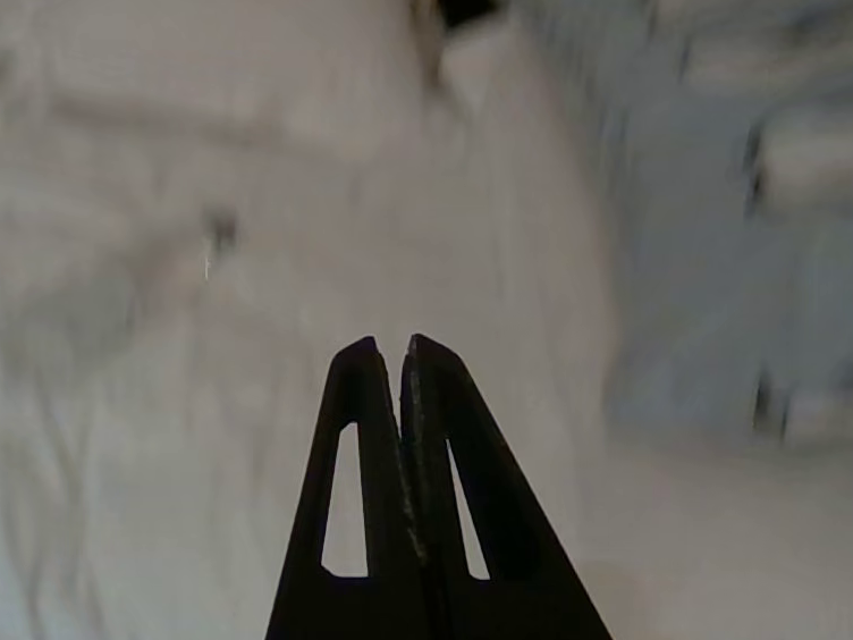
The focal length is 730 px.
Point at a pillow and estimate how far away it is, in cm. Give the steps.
Location: (270, 55)
Endpoints: (45, 67), (421, 67)
Span in pixels = 421 - 45 = 376 px
True span ~ 40.1 cm
Distance from the camera = focal length * true span / span in pixels = 730 * 40.1 / 376 = 77.9 cm
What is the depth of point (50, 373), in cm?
54.3
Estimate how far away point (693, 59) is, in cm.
47.2
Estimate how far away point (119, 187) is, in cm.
71.0
